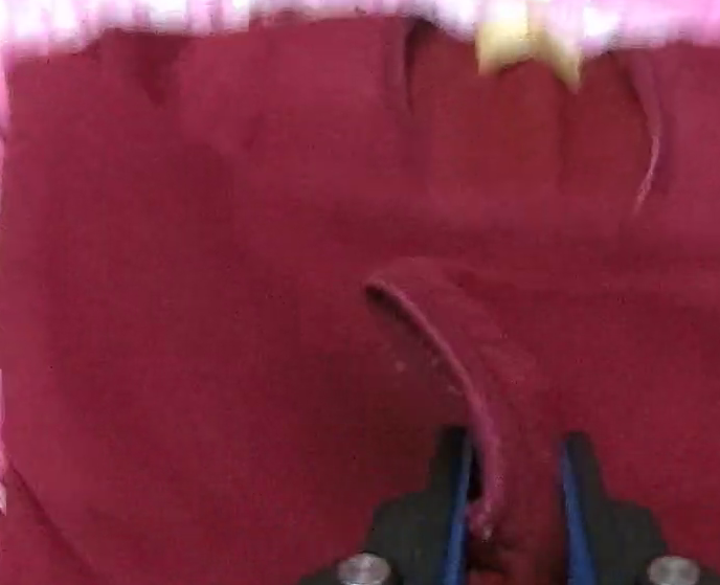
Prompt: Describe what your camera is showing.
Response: Your gripper's dark, blue-lined jaws are positioned around a raised fold of dark red fabric, with a blurry pink and white edge and a small yellowish shape at the top.

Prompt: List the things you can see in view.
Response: Dark red fabric, two gripper jaws, a pink and white blurry edge, and a small yellowish item.

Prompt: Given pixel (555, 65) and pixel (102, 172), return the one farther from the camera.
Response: pixel (555, 65)

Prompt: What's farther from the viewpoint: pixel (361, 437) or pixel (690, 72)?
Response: pixel (690, 72)

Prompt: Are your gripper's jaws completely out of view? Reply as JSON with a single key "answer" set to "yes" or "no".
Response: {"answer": "no"}

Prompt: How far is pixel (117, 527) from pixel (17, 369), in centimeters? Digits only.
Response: 5.0

